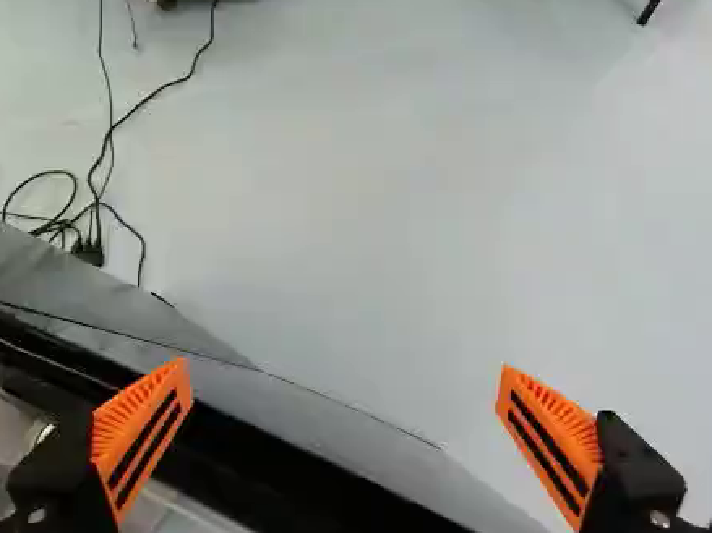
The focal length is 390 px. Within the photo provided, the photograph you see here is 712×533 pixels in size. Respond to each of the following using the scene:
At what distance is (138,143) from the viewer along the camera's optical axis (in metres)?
1.27

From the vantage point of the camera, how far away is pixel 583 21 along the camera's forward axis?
4.319 feet

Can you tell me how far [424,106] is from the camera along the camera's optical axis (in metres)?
1.24

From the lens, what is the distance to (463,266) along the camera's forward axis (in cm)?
105.2

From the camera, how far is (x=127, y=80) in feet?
4.47

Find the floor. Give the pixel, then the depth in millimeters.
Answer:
(365, 188), 1151 millimeters

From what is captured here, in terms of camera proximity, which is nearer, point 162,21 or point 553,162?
point 553,162

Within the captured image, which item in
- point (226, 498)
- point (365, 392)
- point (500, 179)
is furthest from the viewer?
point (500, 179)

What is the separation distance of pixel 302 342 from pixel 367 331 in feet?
0.56

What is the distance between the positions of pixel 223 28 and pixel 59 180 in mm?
766

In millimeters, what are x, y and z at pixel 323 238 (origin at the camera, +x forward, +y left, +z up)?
(1105, 91, 76)

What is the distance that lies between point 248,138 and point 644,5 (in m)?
1.38

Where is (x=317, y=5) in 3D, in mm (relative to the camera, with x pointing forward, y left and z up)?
(1413, 137, 920)

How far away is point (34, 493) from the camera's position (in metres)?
0.10

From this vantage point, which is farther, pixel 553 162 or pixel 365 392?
pixel 553 162

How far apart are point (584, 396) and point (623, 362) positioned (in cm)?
13.2

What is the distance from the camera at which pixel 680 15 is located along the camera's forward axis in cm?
130.7

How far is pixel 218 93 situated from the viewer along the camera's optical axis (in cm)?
131.3
